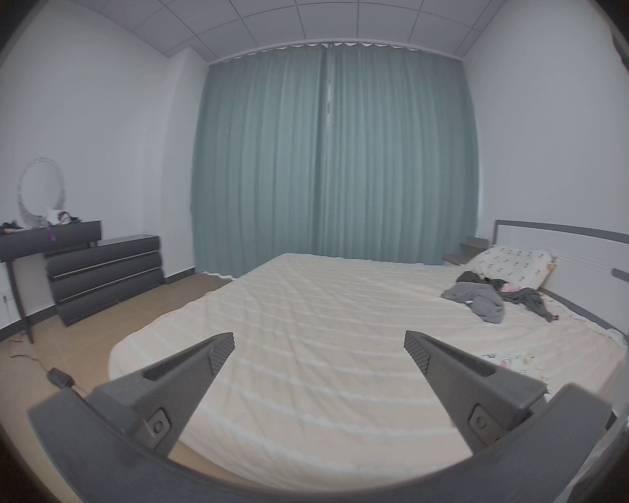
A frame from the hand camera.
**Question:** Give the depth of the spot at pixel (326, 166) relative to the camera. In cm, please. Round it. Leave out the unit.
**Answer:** 168

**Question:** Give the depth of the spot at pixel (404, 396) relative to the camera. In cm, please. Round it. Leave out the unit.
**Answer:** 30

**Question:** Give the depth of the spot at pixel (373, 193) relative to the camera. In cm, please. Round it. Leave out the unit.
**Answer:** 168

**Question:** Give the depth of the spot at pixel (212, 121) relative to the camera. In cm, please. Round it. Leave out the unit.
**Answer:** 175

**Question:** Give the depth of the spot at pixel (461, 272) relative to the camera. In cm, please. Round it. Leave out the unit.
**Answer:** 117

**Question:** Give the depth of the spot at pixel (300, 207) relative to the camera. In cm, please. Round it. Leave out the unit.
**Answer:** 181

